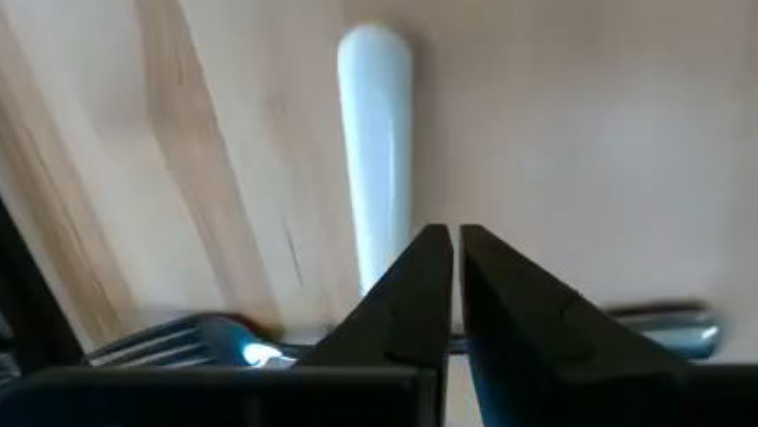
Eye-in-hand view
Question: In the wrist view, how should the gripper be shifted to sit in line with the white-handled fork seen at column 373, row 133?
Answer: left: 0.02 m, up: 0.01 m

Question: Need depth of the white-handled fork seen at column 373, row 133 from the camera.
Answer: 0.14 m

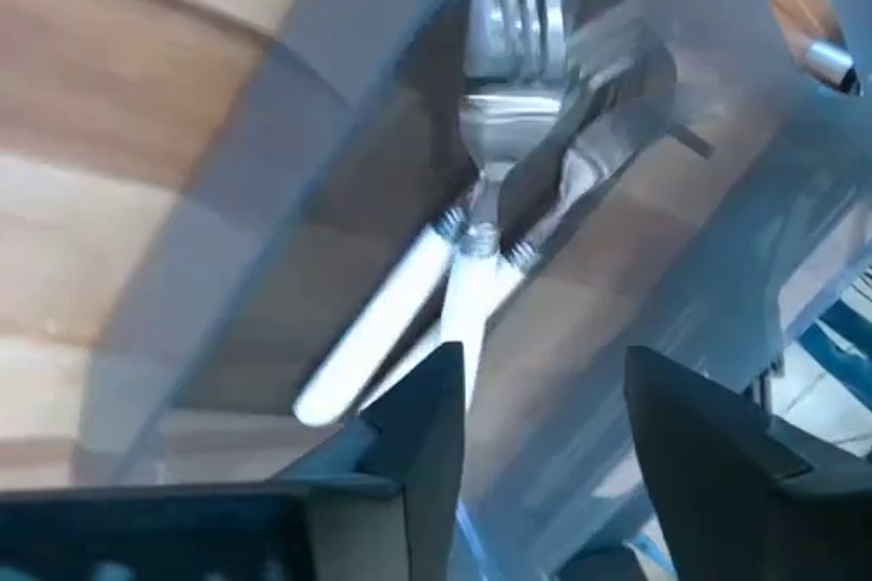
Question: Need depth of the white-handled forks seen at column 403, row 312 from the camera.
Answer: 0.18 m

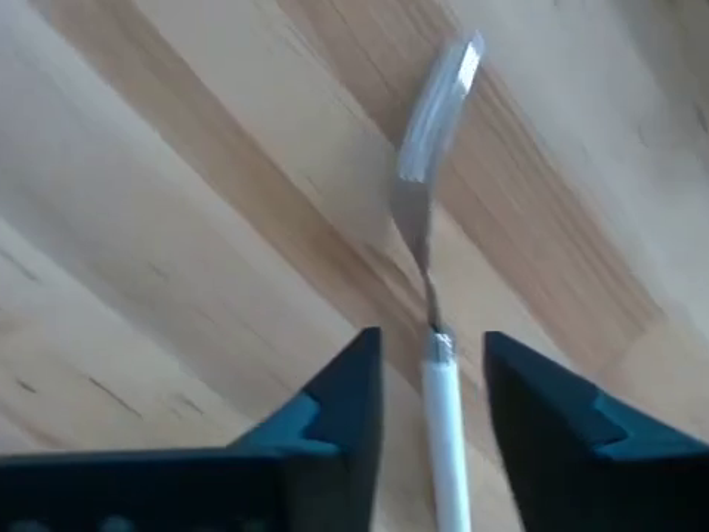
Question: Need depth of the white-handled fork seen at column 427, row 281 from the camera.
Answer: 0.15 m

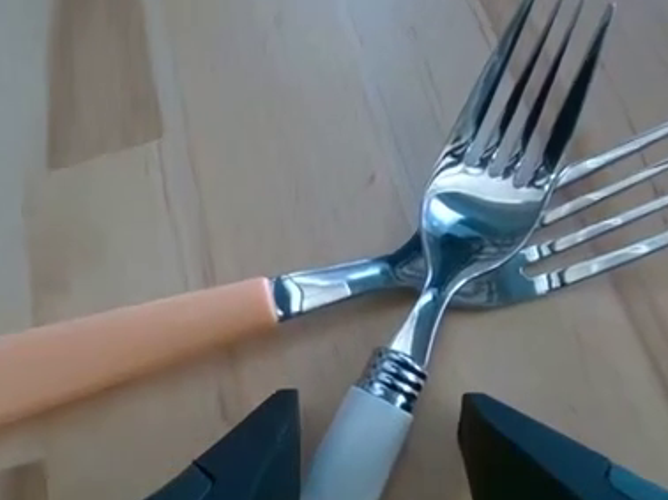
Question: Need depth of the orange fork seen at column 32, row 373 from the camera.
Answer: 0.11 m

